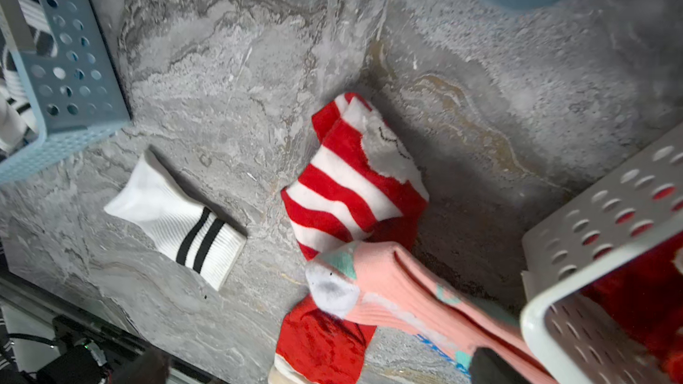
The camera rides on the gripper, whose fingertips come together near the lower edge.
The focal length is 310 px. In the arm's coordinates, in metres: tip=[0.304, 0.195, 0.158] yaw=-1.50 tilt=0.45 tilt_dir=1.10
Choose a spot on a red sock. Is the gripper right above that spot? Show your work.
Red sock: at (358, 194)
Spot straight below the gripper: (377, 265)
Offset right in the picture ≈ -0.023 m
Offset up in the picture ≈ 0.023 m
Picture right, in the arm's axes = (cos(yaw), sin(yaw)) = (cos(-1.50), sin(-1.50)) = (0.071, -0.997)
Picture up, in the arm's axes = (-sin(yaw), cos(yaw)) = (0.997, 0.071)
Move = offset right × picture right + offset up × picture up = -0.023 × (0.071, -0.997) + 0.023 × (0.997, 0.071) = (0.021, 0.025) m
Goal = tip + move = (0.304, 0.195) + (0.021, 0.025) = (0.325, 0.220) m
Distance to move = √(0.021² + 0.025²) = 0.033 m
Lined up (within 0.02 m)? 0.033 ≥ 0.02, so no
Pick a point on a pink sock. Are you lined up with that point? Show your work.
Pink sock: at (371, 284)
Spot straight below the gripper: (377, 265)
Offset right in the picture ≈ -0.005 m
Offset up in the picture ≈ -0.015 m
Picture right, in the arm's axes = (cos(yaw), sin(yaw)) = (cos(-1.50), sin(-1.50)) = (0.071, -0.997)
Picture up, in the arm's axes = (-sin(yaw), cos(yaw)) = (0.997, 0.071)
Move = offset right × picture right + offset up × picture up = -0.005 × (0.071, -0.997) + (-0.015) × (0.997, 0.071) = (-0.015, 0.004) m
Goal = tip + move = (0.304, 0.195) + (-0.015, 0.004) = (0.289, 0.199) m
Distance to move = √((-0.015)² + 0.004²) = 0.016 m
Lined up (within 0.02 m)? 0.016 < 0.02, so yes
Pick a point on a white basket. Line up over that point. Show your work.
White basket: at (635, 194)
Spot straight below the gripper: (377, 265)
Offset right in the picture ≈ 0.105 m
Offset up in the picture ≈ 0.039 m
Picture right, in the arm's axes = (cos(yaw), sin(yaw)) = (cos(-1.50), sin(-1.50)) = (0.071, -0.997)
Picture up, in the arm's axes = (-sin(yaw), cos(yaw)) = (0.997, 0.071)
Move = offset right × picture right + offset up × picture up = 0.105 × (0.071, -0.997) + 0.039 × (0.997, 0.071) = (0.046, -0.102) m
Goal = tip + move = (0.304, 0.195) + (0.046, -0.102) = (0.350, 0.093) m
Distance to move = √(0.046² + (-0.102)²) = 0.112 m
Lined up already (within 0.02 m)? 0.112 ≥ 0.02, so no
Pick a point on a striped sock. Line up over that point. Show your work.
Striped sock: at (194, 237)
Spot straight below the gripper: (377, 265)
Offset right in the picture ≈ -0.193 m
Offset up in the picture ≈ -0.042 m, after correcting for the viewing angle (in raw pixels, the point is above the landing spot)
Picture right, in the arm's axes = (cos(yaw), sin(yaw)) = (cos(-1.50), sin(-1.50)) = (0.071, -0.997)
Picture up, in the arm's axes = (-sin(yaw), cos(yaw)) = (0.997, 0.071)
Move = offset right × picture right + offset up × picture up = -0.193 × (0.071, -0.997) + (-0.042) × (0.997, 0.071) = (-0.056, 0.189) m
Goal = tip + move = (0.304, 0.195) + (-0.056, 0.189) = (0.248, 0.384) m
Distance to move = √((-0.056)² + 0.189²) = 0.197 m
Lined up already (within 0.02 m)? 0.197 ≥ 0.02, so no
